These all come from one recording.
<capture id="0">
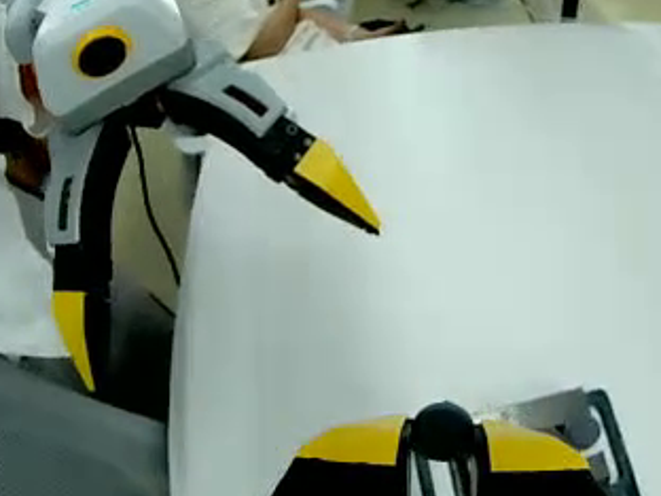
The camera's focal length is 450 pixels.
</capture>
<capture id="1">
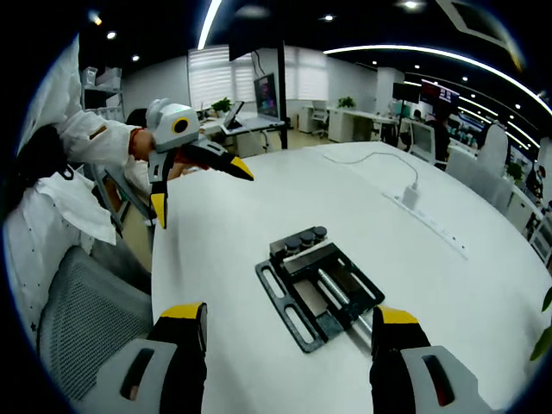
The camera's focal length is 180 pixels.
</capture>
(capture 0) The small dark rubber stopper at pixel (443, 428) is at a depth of 11.5 cm.
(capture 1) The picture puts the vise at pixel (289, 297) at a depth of 22.8 cm.
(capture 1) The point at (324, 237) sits 25.1 cm from the camera.
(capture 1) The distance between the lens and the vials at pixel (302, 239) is 23.8 cm.
